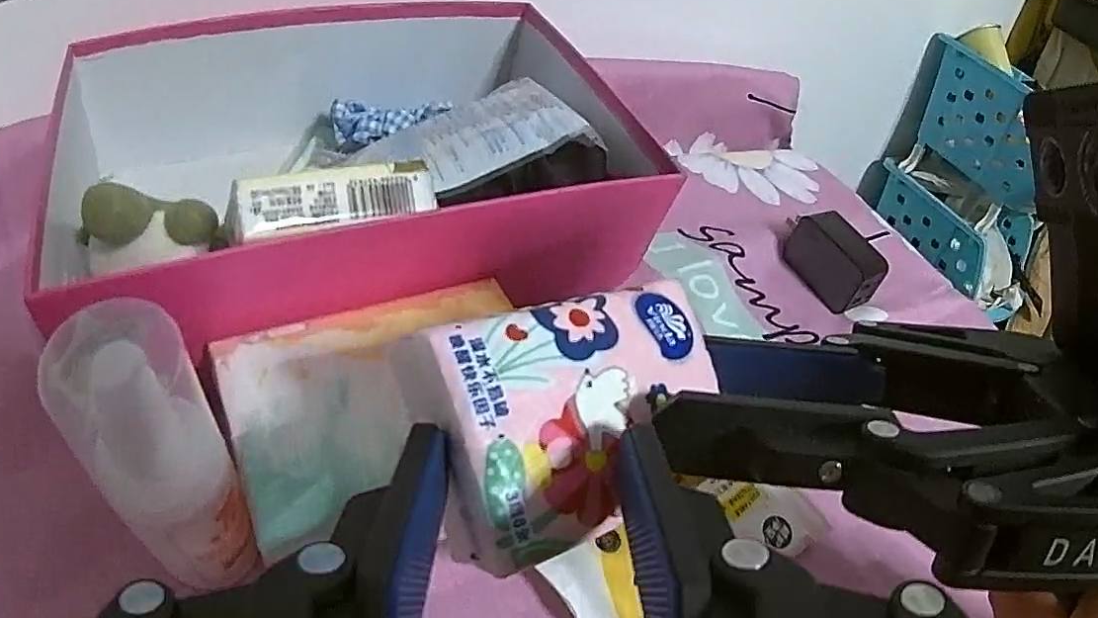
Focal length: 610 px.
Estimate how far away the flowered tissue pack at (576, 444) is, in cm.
12.9
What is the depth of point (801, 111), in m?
0.64
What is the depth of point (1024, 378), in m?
0.13
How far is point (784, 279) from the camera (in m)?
0.39
